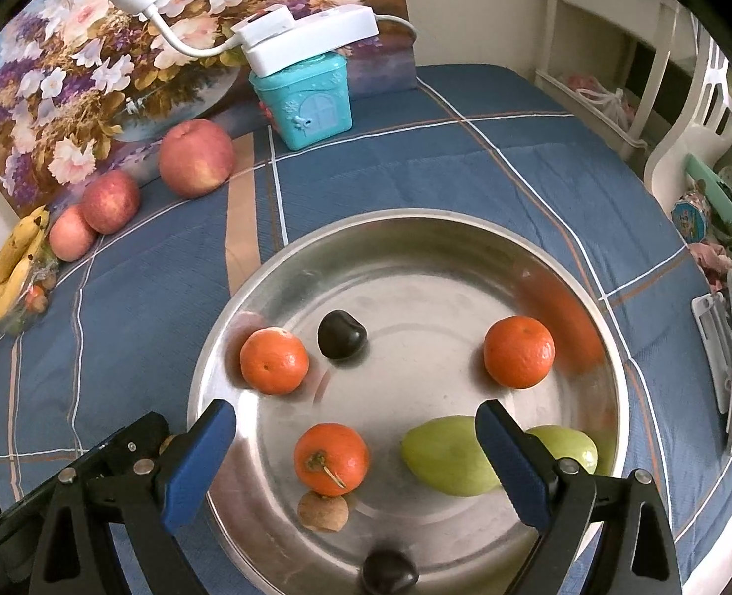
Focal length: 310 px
Would you say point column 529, row 459 or the brown nut at column 323, row 510 is farther from the camera? Tell me briefly.
The brown nut at column 323, row 510 is more distant.

From the camera, how far is point column 413, row 530? Tell me briefly.
I'd say 0.125 metres.

Which object lies further away from the lens, point column 442, row 529 or the steel bowl at column 454, row 235? Tell me briefly.
The steel bowl at column 454, row 235 is deeper.

Of point column 295, row 279 and point column 268, row 249, is the latter farther from the camera?
Yep

How far back from point column 555, row 427 is point column 106, row 429 along the optical axis? Tell me briefly.
Depth difference is 0.041 metres.

